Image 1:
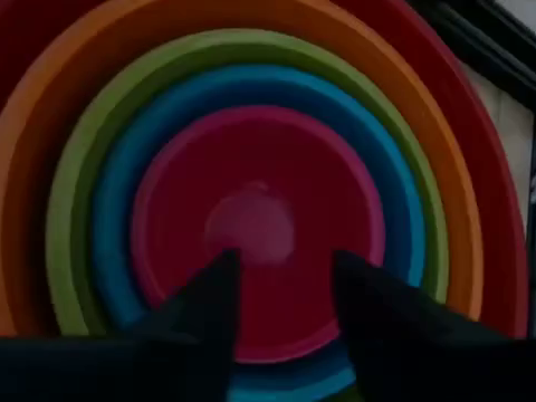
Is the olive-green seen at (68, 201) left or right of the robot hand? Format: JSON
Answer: {"estimate": "left"}
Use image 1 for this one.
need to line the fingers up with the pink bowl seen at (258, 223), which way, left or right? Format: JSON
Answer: {"estimate": "left"}
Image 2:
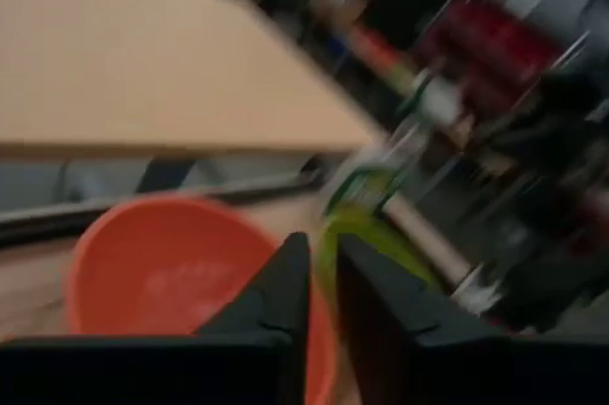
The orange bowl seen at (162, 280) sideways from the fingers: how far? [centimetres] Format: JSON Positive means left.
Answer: {"left_cm": 12.3}
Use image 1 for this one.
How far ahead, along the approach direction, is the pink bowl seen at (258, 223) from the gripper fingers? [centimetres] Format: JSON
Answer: {"estimate_cm": 5.9}
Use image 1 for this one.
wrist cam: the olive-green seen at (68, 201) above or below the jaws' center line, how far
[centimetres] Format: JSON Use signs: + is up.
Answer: {"up_cm": 1.6}
